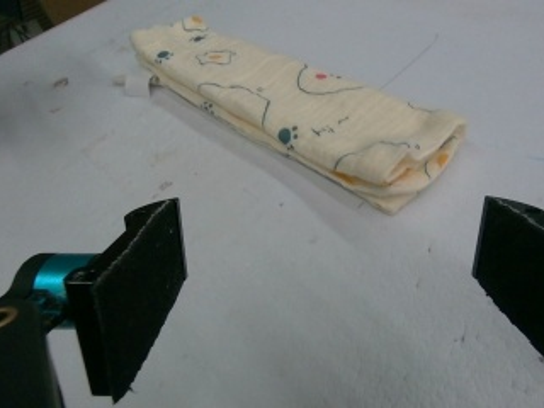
In camera coordinates, the cloth at (296, 106) has a depth of 9.0 inches.
Judging by eye, the point at (131, 264) is 3.0 inches from the camera.
The range from the camera to the point at (167, 102) is 12.3 inches.
